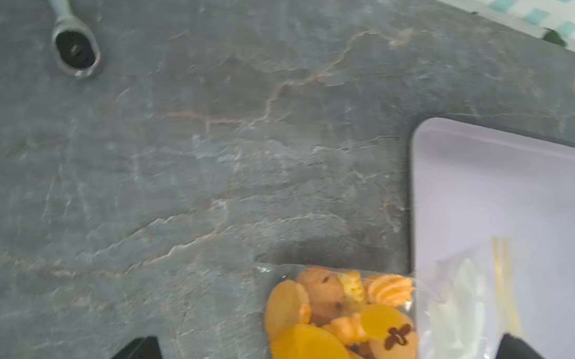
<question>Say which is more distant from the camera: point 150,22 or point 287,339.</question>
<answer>Point 150,22 lies farther out.</answer>
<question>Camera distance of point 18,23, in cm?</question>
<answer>26.4 centimetres or so.</answer>
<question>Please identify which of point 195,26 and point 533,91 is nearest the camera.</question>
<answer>Point 195,26 is in front.</answer>
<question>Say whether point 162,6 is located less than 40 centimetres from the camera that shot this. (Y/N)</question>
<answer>Y.</answer>
